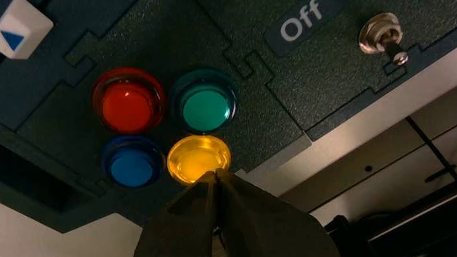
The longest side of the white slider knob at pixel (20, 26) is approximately 2.0 centimeters.
